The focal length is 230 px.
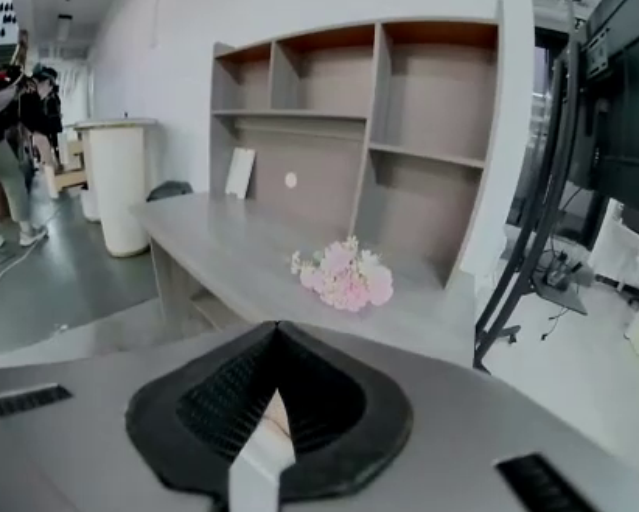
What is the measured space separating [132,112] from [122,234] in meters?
1.24

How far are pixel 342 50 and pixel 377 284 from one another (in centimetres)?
63.9

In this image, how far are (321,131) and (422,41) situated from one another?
0.38m

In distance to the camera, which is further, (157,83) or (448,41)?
(157,83)

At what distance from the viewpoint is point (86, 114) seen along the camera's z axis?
267.1cm

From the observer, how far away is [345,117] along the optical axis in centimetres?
51.2

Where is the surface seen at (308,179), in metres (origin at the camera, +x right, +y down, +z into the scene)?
(-0.032, -0.252, 0.753)

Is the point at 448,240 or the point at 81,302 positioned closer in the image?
the point at 448,240

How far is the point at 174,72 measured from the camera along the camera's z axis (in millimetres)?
916

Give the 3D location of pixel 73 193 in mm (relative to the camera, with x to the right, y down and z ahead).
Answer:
(-2606, -539, 1628)

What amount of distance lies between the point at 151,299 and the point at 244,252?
0.68 meters

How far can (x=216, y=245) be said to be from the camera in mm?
556

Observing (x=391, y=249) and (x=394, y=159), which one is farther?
(x=391, y=249)

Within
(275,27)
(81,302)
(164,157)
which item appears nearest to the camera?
(275,27)

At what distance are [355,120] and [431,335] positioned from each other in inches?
20.48

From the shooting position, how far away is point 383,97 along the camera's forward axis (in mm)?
472

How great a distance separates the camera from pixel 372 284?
1.285ft

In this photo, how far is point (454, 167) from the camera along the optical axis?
52.7 centimetres

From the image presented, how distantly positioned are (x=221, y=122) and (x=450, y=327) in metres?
0.96

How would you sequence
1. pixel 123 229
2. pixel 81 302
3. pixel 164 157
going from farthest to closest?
pixel 164 157 → pixel 123 229 → pixel 81 302

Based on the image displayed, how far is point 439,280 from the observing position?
1.831 ft

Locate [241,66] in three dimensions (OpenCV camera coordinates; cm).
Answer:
(-28.5, -73.6, 69.2)

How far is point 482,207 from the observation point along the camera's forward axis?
0.53m
